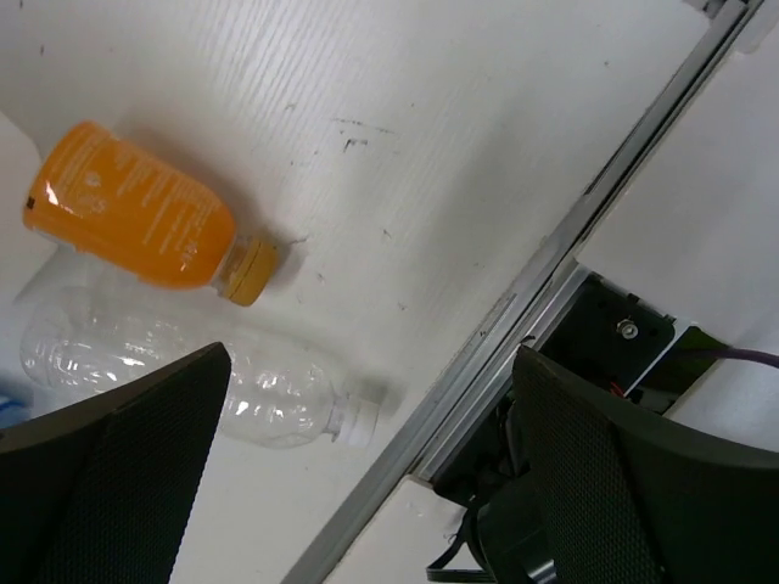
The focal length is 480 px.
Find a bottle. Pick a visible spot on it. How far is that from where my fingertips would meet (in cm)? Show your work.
Where the fingertips would meet: pixel (369, 352), depth: about 14.9 cm
Bottle: pixel (104, 197), depth: about 22.2 cm
Ahead = object depth - fingertip depth = 22.2 - 14.9 = 7.3 cm
Right of the fingertips: about -12.8 cm
Down from the fingertips: about -6.4 cm
Straight-line distance = sqrt(ahead^2 + right^2 + down^2) = sqrt(7.3^2 + (-12.8)^2 + (-6.4)^2) = 16.1 cm
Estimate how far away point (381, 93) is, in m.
0.259
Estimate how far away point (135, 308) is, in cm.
32.1
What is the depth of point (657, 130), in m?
0.259
